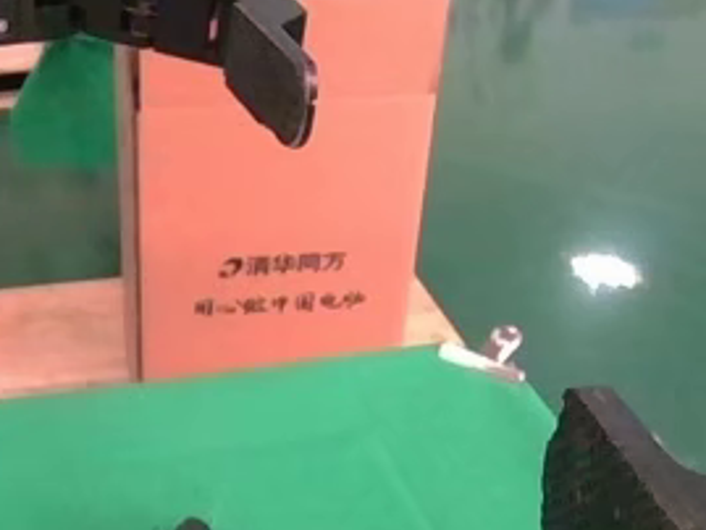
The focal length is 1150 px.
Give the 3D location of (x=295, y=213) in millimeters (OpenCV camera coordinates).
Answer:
(-81, -65, 1509)

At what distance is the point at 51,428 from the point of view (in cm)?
87.3

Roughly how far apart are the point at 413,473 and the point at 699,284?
1508 millimetres

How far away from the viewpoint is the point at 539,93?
2978mm

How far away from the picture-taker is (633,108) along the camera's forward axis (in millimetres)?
2933

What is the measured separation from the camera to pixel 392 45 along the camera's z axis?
4.712 ft

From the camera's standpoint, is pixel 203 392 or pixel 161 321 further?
pixel 161 321

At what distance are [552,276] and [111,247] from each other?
2.830ft

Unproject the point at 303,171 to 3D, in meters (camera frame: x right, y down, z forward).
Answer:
(-0.069, -0.116, 1.480)

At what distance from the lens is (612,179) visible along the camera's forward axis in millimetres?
2602

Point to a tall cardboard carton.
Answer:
(282,161)

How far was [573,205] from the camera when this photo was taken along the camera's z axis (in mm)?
2486

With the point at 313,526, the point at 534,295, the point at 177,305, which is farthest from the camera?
the point at 534,295

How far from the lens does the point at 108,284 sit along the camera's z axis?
2173 mm

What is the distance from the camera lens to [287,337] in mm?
1603

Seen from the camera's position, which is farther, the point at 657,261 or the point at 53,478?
the point at 657,261

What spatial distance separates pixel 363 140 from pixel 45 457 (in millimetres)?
747

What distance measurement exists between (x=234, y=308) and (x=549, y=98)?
5.237 feet
